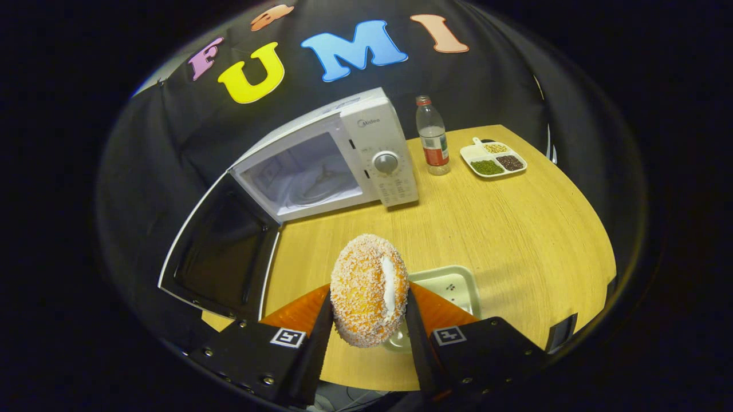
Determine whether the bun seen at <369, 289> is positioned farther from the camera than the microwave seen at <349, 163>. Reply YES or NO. NO
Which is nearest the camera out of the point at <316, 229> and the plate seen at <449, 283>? the plate seen at <449, 283>
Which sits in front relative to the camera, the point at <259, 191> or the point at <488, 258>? the point at <488, 258>
